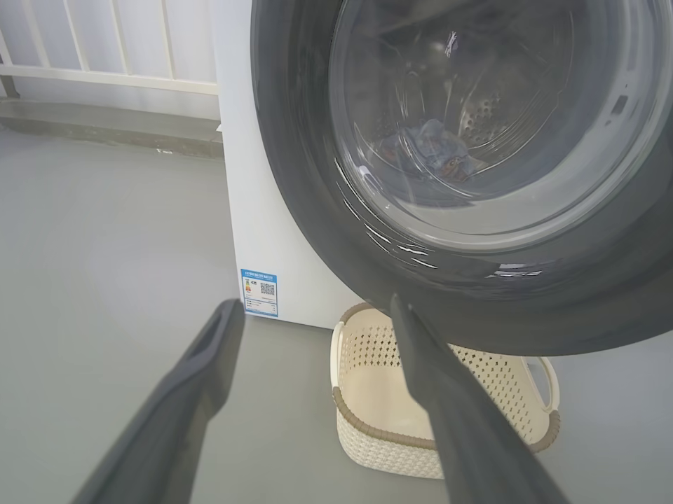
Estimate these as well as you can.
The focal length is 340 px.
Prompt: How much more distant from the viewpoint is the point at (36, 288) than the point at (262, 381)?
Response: How much farther the point at (36, 288) is than the point at (262, 381) from the camera: 12.9 cm.

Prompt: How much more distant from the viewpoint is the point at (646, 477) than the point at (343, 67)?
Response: How much farther the point at (646, 477) is than the point at (343, 67) from the camera: 7.3 cm.

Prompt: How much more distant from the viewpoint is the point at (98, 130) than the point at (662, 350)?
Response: How much farther the point at (98, 130) is than the point at (662, 350) from the camera: 51.3 cm.

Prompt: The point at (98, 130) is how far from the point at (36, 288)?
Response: The vector from the point at (36, 288) to the point at (98, 130) has a length of 81.1 cm.

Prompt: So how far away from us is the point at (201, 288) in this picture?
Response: The point at (201, 288) appears at a camera distance of 77.8 cm.

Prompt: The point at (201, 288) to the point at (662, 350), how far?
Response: The distance of the point at (201, 288) from the point at (662, 350) is about 107.2 cm.

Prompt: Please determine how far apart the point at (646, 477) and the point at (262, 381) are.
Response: The Euclidean distance from the point at (646, 477) to the point at (262, 381) measures 64.5 cm.

